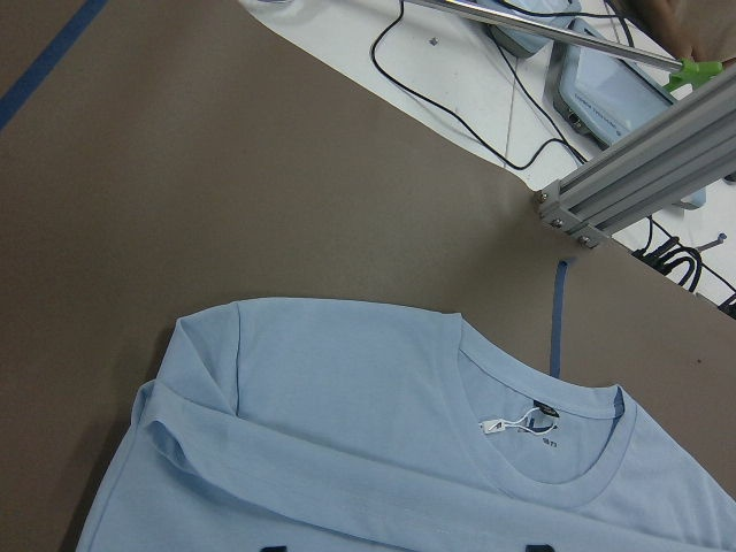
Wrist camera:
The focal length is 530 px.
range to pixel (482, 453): 35.4 centimetres
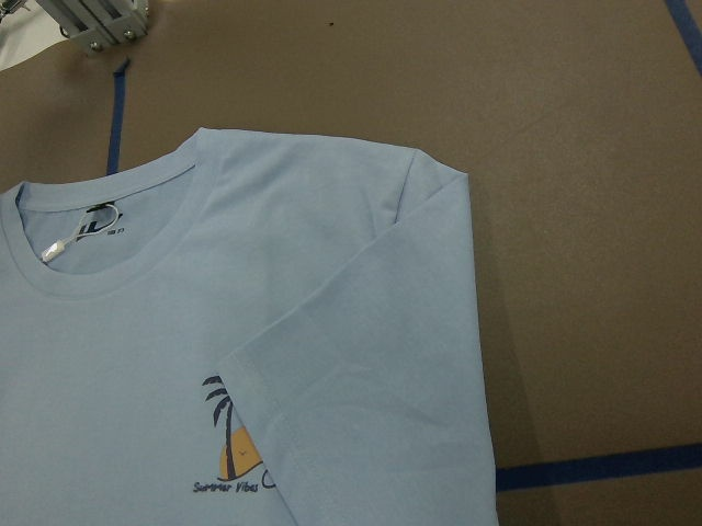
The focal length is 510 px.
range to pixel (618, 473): 22.9 centimetres
